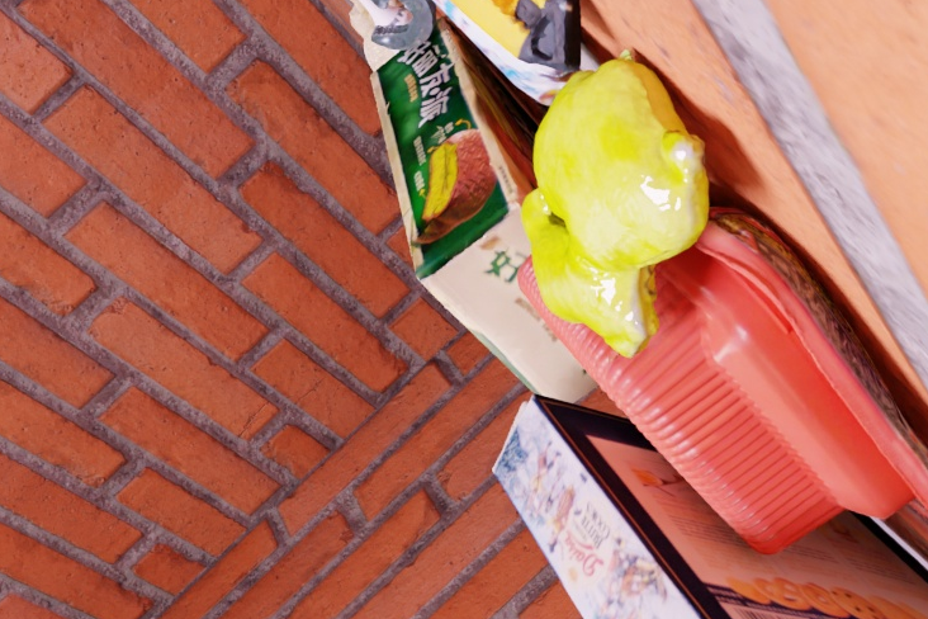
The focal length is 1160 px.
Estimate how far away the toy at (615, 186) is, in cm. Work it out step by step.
Edges: (622, 51), (622, 357)
Physical size ≈ 9.6 cm
Size in pixels = 357 - 51 = 306 px
Distance = focal length * physical size / size in pixels = 1160 * 9.6 / 306 = 36.4 cm
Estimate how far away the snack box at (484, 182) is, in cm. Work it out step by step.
Edges: (440, 19), (537, 394)
Physical size ≈ 21.0 cm
Size in pixels = sqrt((537 - 440)^2 + (394 - 19)^2) = 387 px
Distance = focal length * physical size / size in pixels = 1160 * 21.0 / 387 = 62.9 cm
